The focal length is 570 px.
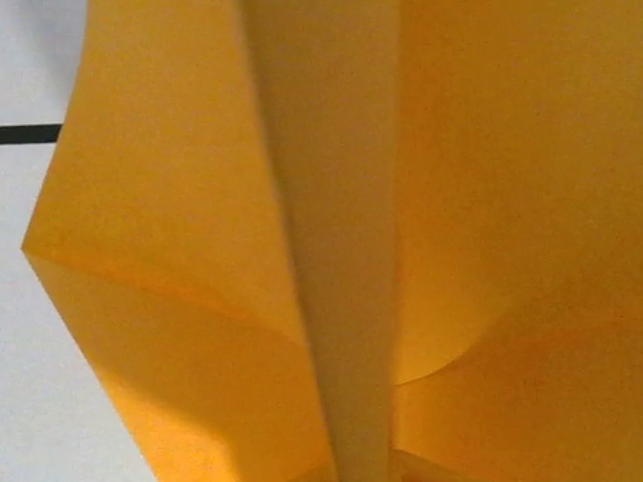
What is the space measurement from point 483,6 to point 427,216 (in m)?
0.040

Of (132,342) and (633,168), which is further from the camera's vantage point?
(132,342)

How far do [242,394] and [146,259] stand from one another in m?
0.036

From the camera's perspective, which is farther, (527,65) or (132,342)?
(132,342)

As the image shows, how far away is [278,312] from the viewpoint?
0.394 feet

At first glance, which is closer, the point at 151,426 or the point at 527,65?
the point at 527,65

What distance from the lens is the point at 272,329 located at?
0.397 ft

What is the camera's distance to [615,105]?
0.343ft

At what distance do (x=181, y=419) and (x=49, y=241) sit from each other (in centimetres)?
4.9

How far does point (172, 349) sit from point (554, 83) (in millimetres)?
95

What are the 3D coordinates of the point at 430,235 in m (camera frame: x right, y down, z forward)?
(0.022, -0.001, 0.112)

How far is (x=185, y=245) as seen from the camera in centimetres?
12.1

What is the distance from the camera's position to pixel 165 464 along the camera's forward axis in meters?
0.130

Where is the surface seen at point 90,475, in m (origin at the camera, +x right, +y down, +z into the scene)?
(-0.056, 0.057, 0.138)

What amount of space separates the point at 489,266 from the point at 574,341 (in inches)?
0.93

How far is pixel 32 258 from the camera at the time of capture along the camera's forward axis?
5.07 inches

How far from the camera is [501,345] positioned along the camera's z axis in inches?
4.45

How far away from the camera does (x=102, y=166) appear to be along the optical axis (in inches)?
4.81

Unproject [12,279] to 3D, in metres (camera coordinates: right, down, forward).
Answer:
(-0.070, 0.009, 0.133)

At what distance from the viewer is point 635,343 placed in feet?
0.359

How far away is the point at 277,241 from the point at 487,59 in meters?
0.054
